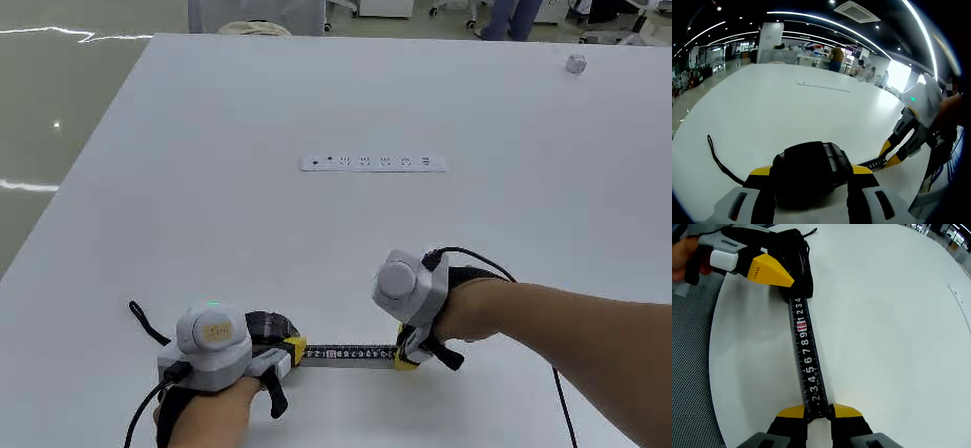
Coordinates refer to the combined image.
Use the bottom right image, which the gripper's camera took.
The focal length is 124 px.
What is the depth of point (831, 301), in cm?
16.0
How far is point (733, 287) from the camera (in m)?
0.19
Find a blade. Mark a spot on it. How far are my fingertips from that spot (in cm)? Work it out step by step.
Where the fingertips would meet: pixel (824, 402), depth ≈ 12.5 cm
Blade: pixel (805, 347), depth ≈ 12.8 cm
Forward = object depth - fingertip depth = 12.8 - 12.5 = 0.3 cm
Right of the fingertips ≈ -2.0 cm
Down from the fingertips ≈ -5.9 cm
Straight-line distance = √(forward² + right² + down²) = √(0.3² + (-2.0)² + (-5.9)²) = 6.2 cm
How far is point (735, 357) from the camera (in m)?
0.15
